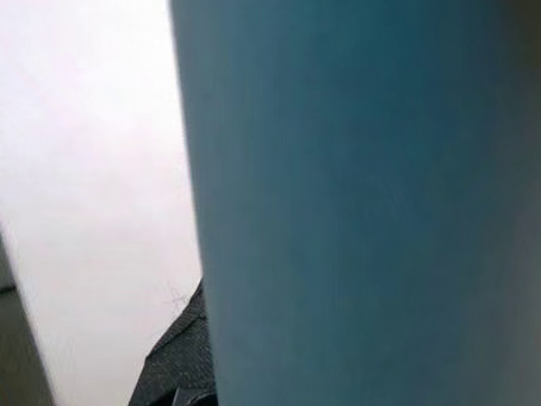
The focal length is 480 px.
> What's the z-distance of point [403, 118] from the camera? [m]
0.046 metres
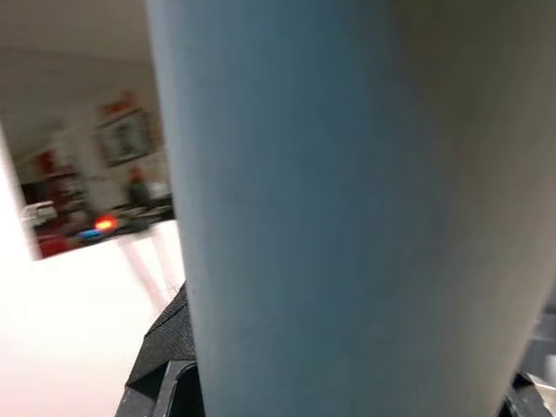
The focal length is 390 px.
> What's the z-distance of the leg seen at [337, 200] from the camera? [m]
0.045 metres
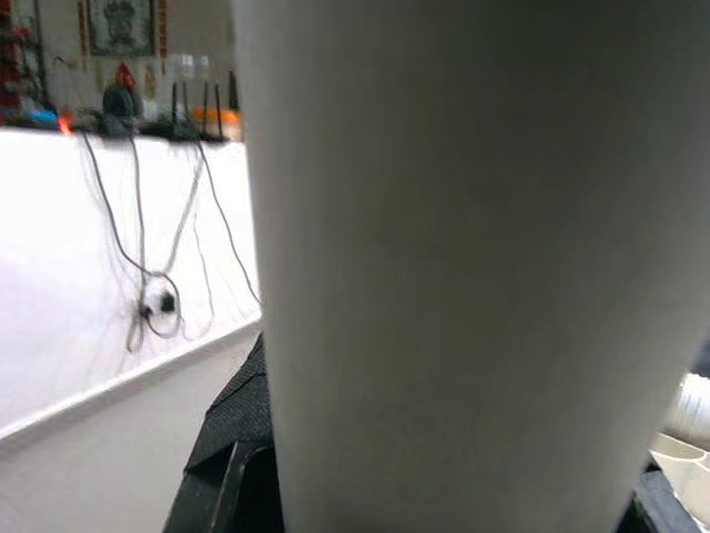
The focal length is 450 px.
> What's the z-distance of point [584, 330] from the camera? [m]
0.052 metres
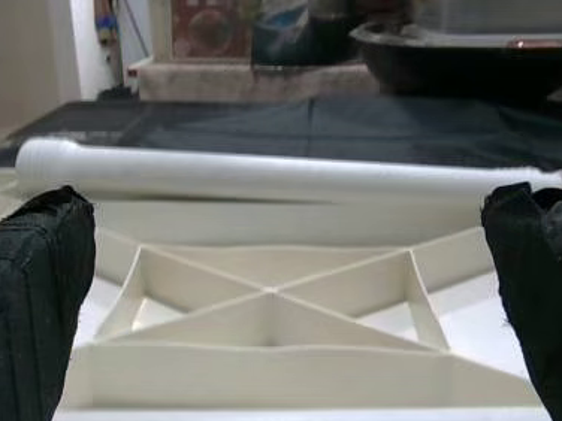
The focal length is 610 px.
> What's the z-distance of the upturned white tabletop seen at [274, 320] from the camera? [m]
0.319 metres
